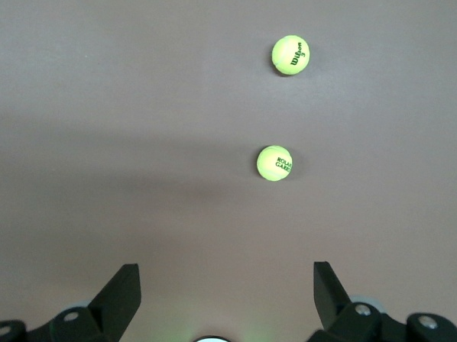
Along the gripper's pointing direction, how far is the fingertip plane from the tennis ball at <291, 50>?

In the gripper's forward direction, the gap from the tips to the tennis ball at <291, 50> measures 0.377 m.

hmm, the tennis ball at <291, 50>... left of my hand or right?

To center on the tennis ball at <291, 50>, the arm must translate right.

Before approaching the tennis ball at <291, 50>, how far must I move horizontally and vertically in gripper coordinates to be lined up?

To line the gripper up with the tennis ball at <291, 50> in its own frame, it should move 0.093 m right and 0.210 m up.

